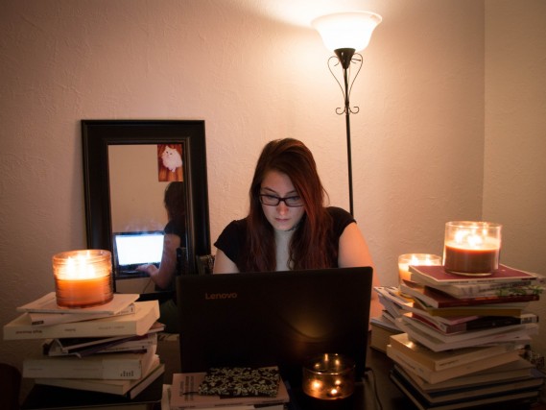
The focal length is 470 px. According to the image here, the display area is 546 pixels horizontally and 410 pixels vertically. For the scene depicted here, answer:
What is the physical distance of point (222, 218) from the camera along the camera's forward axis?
2.43 metres

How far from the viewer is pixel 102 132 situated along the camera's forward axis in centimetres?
224

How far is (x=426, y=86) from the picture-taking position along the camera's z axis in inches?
105

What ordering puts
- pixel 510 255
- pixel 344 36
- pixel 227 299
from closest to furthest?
1. pixel 227 299
2. pixel 344 36
3. pixel 510 255

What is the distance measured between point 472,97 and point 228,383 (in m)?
2.37

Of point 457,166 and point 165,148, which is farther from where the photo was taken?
point 457,166

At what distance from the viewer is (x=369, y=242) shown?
2648mm

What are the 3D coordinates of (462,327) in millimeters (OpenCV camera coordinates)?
(406, 264, 1003)

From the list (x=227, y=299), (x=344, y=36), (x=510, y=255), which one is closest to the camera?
(x=227, y=299)

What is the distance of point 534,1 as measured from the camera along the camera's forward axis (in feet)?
7.64

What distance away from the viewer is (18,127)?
7.11 ft

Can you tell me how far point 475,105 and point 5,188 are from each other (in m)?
2.53

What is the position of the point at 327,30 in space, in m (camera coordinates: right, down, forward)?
(0.25, -0.81, 2.16)

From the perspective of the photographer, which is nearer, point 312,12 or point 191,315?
point 191,315

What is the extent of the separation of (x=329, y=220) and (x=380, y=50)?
1.23 m

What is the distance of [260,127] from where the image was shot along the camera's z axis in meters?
2.44

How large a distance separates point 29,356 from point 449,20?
2.61m

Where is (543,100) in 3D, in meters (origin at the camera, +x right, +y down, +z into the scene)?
(1.34, -0.52, 2.31)

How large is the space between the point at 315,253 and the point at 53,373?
0.97 m

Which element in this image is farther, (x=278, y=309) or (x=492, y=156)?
(x=492, y=156)

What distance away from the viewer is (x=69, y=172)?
7.33 ft

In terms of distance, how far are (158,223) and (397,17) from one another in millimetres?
1701

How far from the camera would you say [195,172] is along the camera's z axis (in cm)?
235
